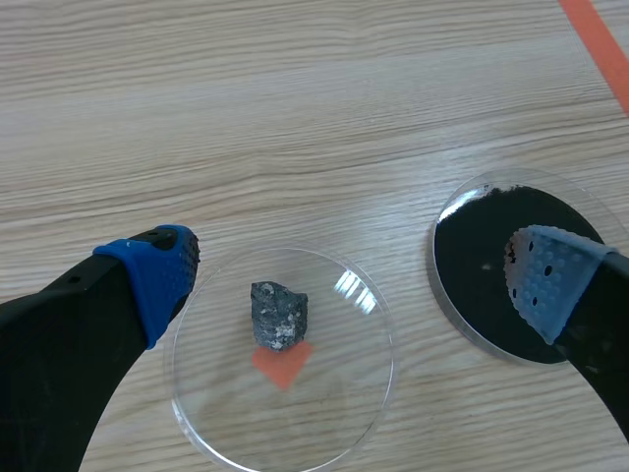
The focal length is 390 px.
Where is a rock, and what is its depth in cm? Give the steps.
Pixel: (278, 309)
Edges: (279, 284), (279, 350)
Span in the image = 350 - 284 = 66 px
True span ≈ 2.7 cm
Distance from the camera = focal length · true span / span in the image = 390 · 2.7 / 66 = 16.0 cm
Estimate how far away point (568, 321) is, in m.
0.087
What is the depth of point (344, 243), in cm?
18.5
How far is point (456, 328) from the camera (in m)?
0.170
